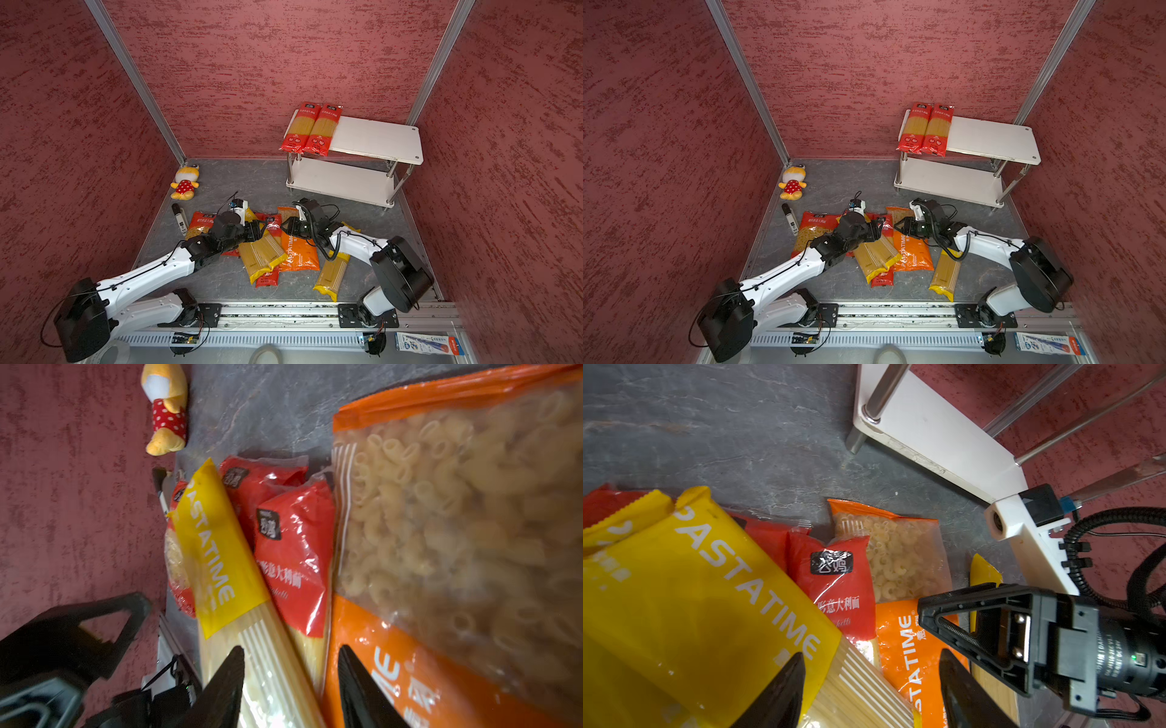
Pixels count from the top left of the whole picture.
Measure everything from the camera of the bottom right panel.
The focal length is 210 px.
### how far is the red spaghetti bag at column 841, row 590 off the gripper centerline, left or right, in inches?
left 1.1in

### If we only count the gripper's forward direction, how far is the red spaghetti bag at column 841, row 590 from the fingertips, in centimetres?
approx. 9.8cm

